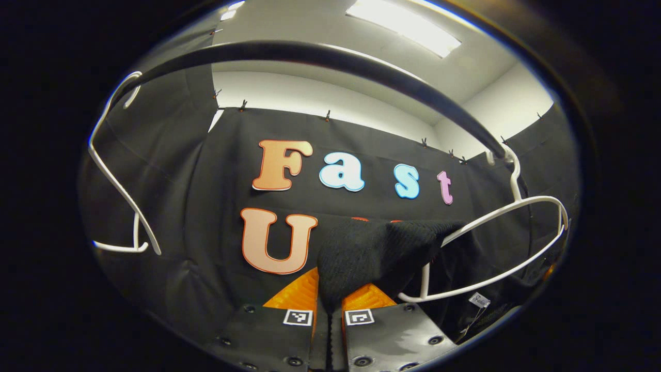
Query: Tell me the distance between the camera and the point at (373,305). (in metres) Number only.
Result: 0.074
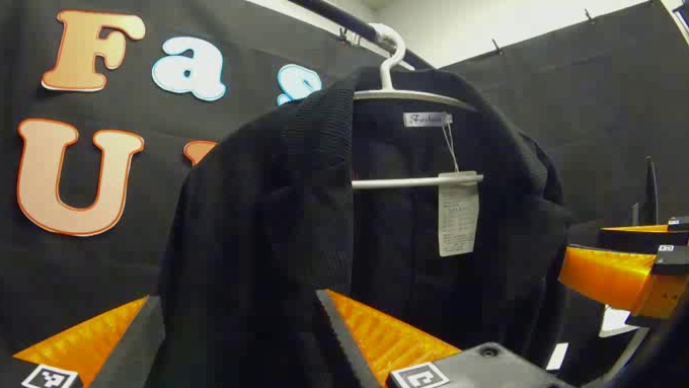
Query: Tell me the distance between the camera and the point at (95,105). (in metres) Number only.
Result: 0.568
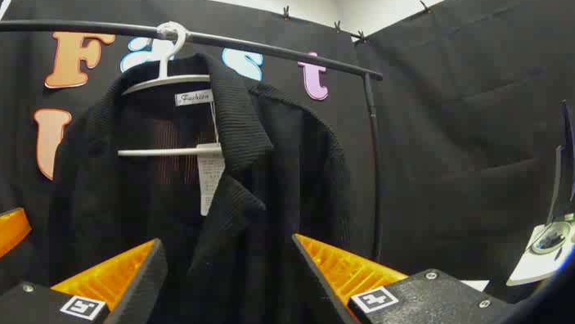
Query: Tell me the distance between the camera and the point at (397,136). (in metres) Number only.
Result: 1.493
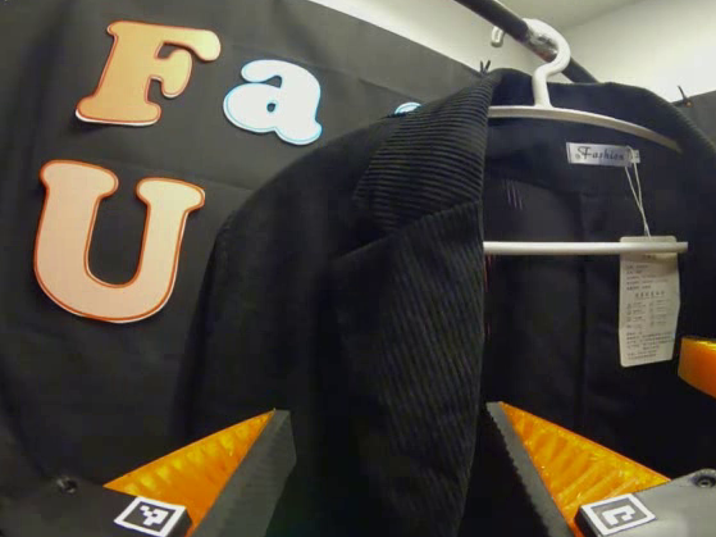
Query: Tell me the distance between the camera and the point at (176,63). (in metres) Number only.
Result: 0.690
